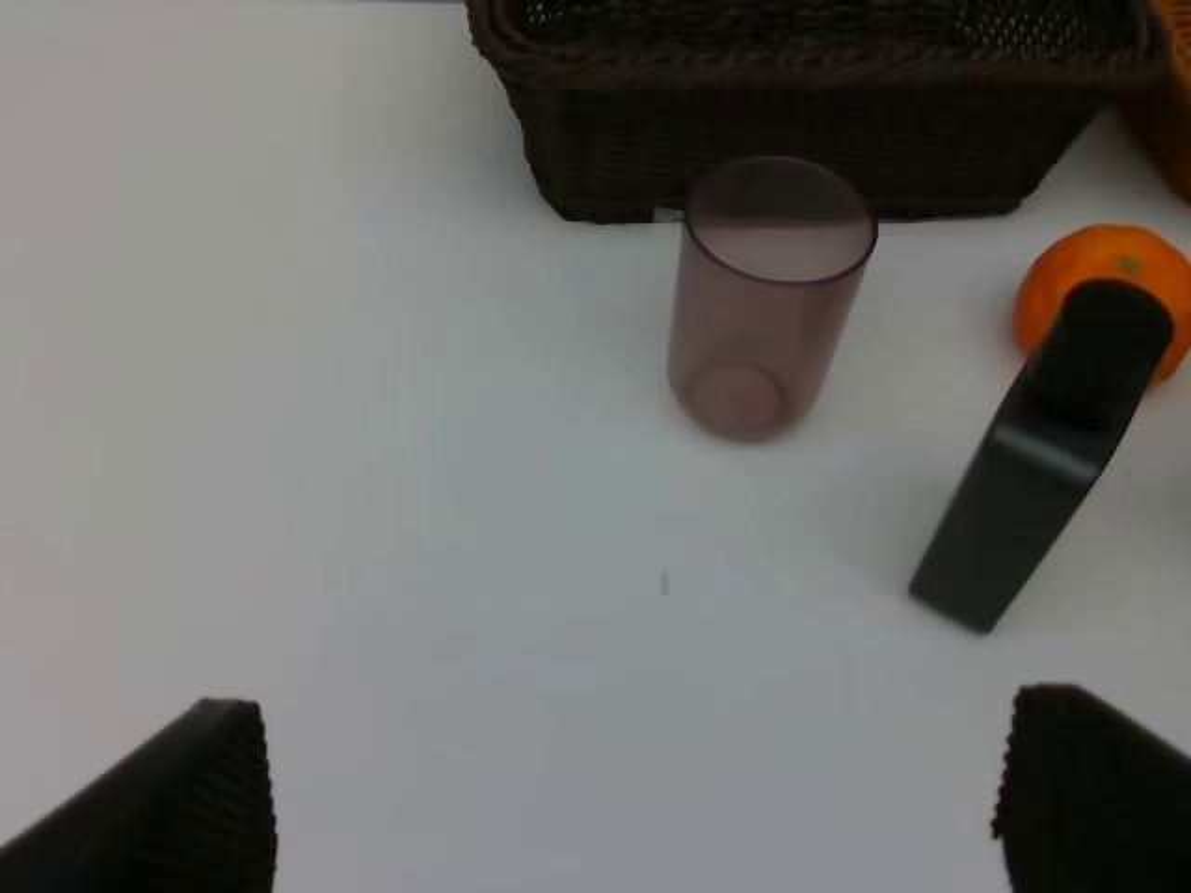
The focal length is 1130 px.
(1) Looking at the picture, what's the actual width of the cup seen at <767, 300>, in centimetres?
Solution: 6.2 centimetres
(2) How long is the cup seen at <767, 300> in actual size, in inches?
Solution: 4.4 inches
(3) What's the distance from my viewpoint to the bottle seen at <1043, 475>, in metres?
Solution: 0.339 metres
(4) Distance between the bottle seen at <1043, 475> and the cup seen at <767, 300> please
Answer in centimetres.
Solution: 10.6 centimetres
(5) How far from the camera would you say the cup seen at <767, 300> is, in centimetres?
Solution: 38.6 centimetres
